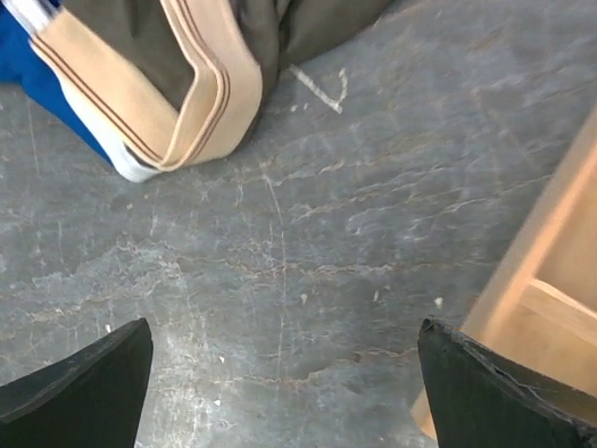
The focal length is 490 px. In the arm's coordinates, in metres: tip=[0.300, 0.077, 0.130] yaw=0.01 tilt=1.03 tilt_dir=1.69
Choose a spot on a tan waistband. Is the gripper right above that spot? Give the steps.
Tan waistband: pixel (193, 135)
Spot straight below the gripper: (325, 334)
Gap right in the picture: about -0.063 m
Gap up in the picture: about 0.102 m
Picture right, in the arm's axes = (cos(yaw), sin(yaw)) = (cos(0.01), sin(0.01)) = (1.000, 0.010)
Picture up, in the arm's axes = (-sin(yaw), cos(yaw)) = (-0.010, 1.000)
Move = gap right * picture right + gap up * picture up = -0.063 * (1.000, 0.010) + 0.102 * (-0.010, 1.000) = (-0.064, 0.101) m
Target = tip + move = (0.300, 0.077) + (-0.064, 0.101) = (0.236, 0.178) m
Length of the move = sqrt((-0.064)^2 + 0.101^2) = 0.120 m
Lined up (within 0.02 m)? 0.120 >= 0.02, so no
